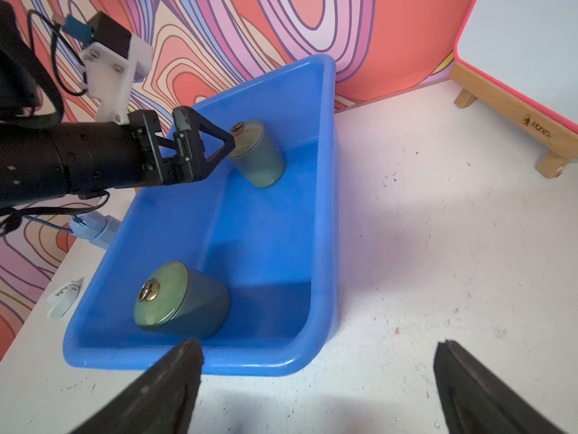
> Identify whether the blue basket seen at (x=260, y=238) is left or right of the gripper in the image.
With respect to the fingers, the blue basket is located on the left.
> How much farther forward along the gripper's axis is the blue basket than the fingertips in centimetres?
The approach depth from the fingertips to the blue basket is about 28.2 cm.
